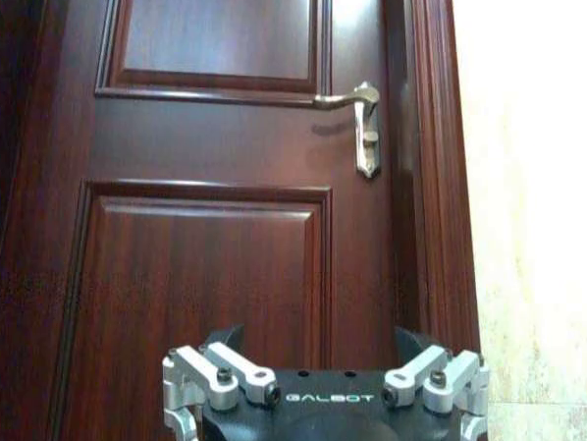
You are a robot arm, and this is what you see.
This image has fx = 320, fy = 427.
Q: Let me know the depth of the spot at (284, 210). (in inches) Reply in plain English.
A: The camera sees the spot at (284, 210) at a depth of 22.0 inches.
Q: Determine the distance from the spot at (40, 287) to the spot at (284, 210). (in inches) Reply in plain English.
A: The actual distance between the spot at (40, 287) and the spot at (284, 210) is close to 15.8 inches.
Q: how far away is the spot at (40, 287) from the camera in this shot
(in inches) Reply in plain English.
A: The spot at (40, 287) has a depth from the camera of 20.5 inches.
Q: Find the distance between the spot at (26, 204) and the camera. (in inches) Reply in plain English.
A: Relative to the camera, the spot at (26, 204) sits at a depth of 21.4 inches.
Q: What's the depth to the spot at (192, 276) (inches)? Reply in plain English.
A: The spot at (192, 276) appears at a camera distance of 21.1 inches.
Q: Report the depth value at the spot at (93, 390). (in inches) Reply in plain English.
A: In camera coordinates, the spot at (93, 390) has a depth of 19.6 inches.
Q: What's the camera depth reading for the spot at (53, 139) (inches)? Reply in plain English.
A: In this image, the depth of the spot at (53, 139) is roughly 22.4 inches.
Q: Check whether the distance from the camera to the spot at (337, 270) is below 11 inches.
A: No
